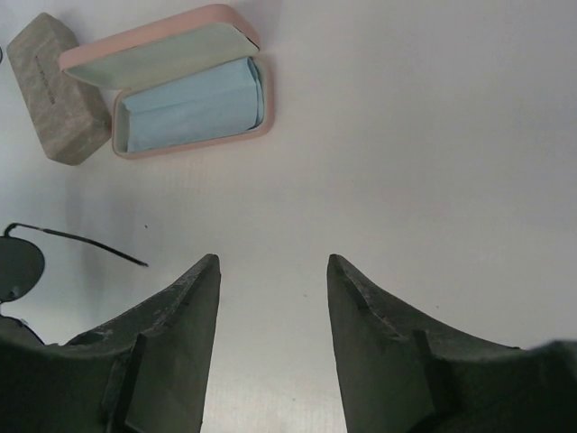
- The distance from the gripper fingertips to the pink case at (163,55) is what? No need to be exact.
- 23 cm
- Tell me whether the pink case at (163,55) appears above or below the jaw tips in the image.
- above
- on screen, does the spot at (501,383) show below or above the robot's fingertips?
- below
